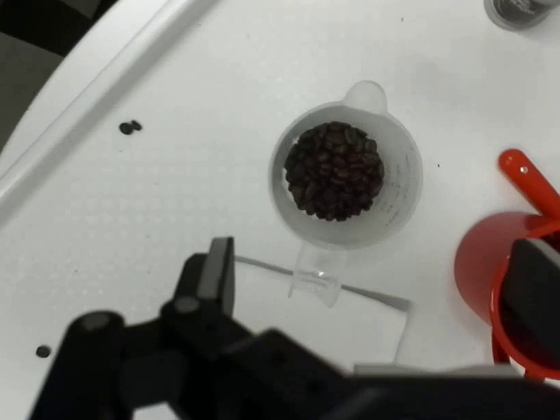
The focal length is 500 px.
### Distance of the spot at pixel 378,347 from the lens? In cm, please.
36.6 centimeters

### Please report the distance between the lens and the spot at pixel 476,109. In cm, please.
35.2 centimeters

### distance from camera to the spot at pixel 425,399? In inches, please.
3.6 inches

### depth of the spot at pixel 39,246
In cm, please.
36.8 centimeters

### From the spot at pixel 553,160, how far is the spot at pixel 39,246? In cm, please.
37.5 centimeters

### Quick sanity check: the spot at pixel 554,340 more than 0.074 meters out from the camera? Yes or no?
yes

